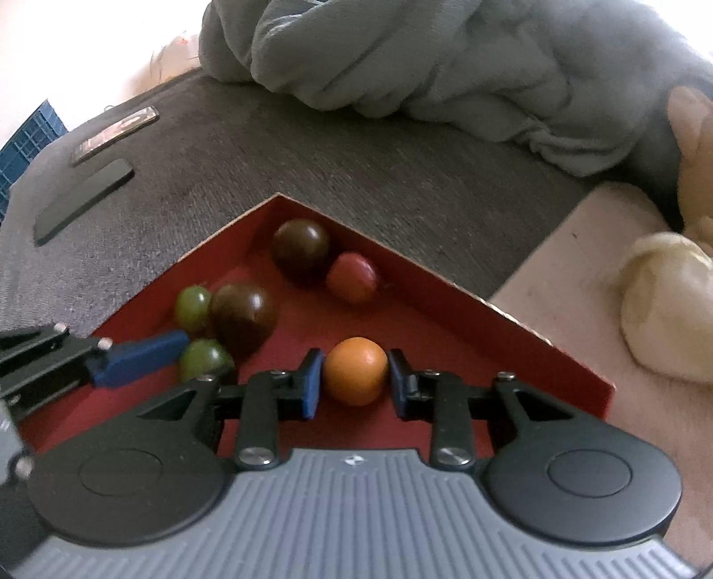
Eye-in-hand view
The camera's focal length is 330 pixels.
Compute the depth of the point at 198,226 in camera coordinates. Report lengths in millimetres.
240 mm

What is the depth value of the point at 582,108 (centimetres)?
24.6 cm

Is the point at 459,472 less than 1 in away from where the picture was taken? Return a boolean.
False

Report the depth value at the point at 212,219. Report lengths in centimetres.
24.4 cm

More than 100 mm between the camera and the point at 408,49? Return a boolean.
True

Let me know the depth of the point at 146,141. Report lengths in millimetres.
357 mm

